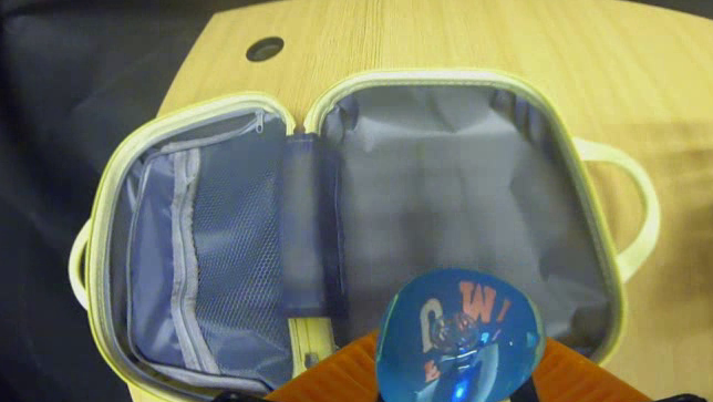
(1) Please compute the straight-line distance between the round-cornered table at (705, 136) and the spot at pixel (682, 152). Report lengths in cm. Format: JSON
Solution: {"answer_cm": 6.4}
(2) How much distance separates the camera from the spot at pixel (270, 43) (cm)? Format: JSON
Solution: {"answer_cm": 44.6}
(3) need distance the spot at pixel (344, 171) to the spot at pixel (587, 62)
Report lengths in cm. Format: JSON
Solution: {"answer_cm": 34.4}
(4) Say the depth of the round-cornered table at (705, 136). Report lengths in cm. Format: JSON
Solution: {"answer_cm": 26.5}
